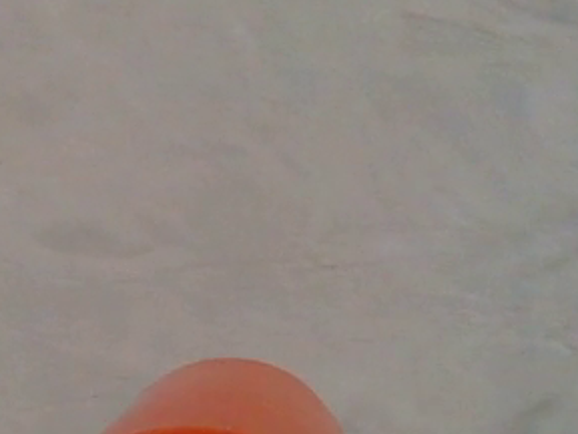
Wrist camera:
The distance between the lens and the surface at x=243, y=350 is 0.290 m.
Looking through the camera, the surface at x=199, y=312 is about 0.292 m away.
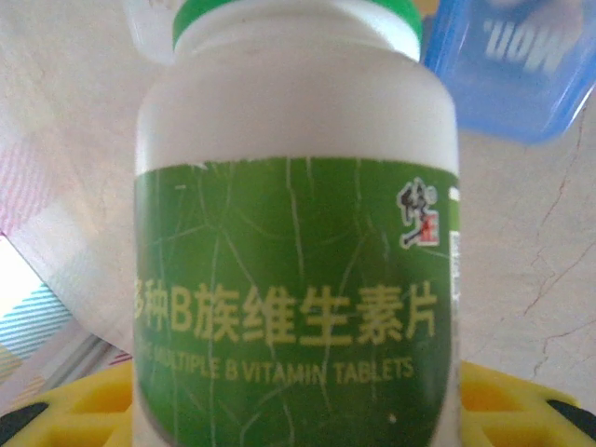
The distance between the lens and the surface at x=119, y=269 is 0.311 m.
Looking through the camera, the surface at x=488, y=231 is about 0.124 m away.
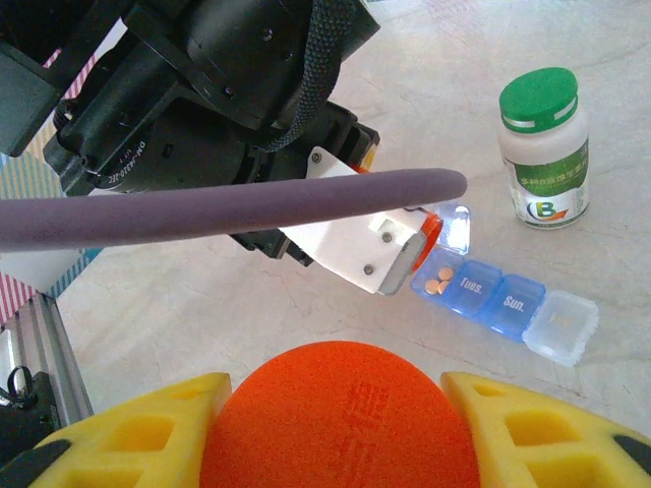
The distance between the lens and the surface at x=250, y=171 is 0.192 m.
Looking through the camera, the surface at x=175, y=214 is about 0.065 m away.
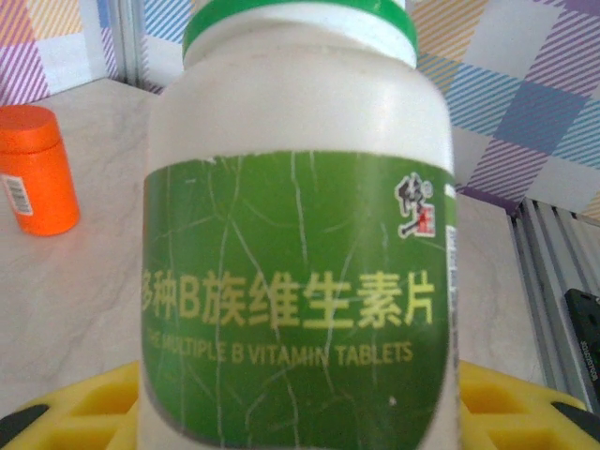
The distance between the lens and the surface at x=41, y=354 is 0.260 m.
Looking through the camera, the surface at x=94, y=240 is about 0.354 m away.
